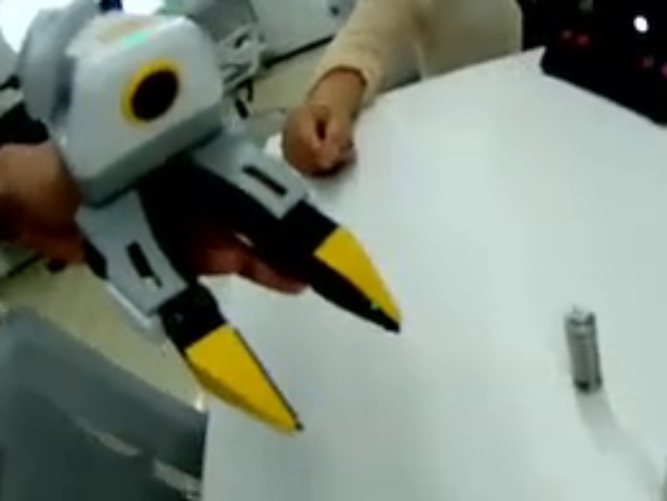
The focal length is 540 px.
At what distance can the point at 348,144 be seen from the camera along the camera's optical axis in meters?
0.579

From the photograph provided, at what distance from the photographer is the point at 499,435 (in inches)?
10.06

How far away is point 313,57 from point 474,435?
4326 millimetres

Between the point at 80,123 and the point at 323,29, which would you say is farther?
the point at 323,29

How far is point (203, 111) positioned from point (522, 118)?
1.269 feet

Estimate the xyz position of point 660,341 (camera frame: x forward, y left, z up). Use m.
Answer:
(0.253, -0.179, -0.050)

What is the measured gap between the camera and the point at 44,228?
10.06 inches

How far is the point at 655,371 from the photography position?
24.1 centimetres

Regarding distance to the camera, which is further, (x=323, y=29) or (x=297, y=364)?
(x=323, y=29)

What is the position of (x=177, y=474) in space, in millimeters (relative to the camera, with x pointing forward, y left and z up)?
(349, 119, -151)

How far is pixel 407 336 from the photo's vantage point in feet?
1.116

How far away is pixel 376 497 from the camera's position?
0.259 metres

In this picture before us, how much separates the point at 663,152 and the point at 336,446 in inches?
13.82

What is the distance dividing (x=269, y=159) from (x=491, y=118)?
14.27 inches

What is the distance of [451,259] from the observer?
1.255ft

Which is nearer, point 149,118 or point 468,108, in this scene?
point 149,118

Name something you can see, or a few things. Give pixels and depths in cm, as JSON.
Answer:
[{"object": "ribbed pin", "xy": [583, 348], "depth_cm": 23.1}]

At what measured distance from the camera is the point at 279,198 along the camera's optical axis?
234 millimetres
